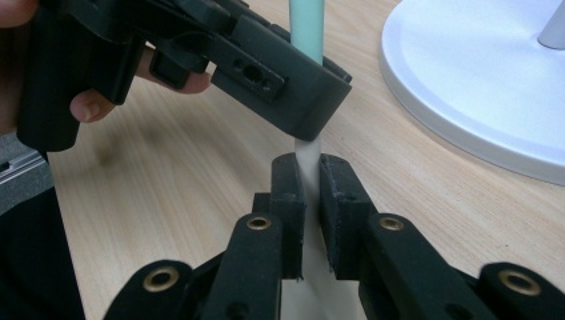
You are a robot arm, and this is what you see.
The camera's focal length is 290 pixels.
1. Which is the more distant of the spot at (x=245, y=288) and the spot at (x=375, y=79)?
The spot at (x=375, y=79)
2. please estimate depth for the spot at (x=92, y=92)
Approximately 13.6 cm
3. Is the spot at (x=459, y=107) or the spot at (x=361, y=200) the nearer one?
The spot at (x=361, y=200)
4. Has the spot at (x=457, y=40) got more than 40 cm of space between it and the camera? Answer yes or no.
No
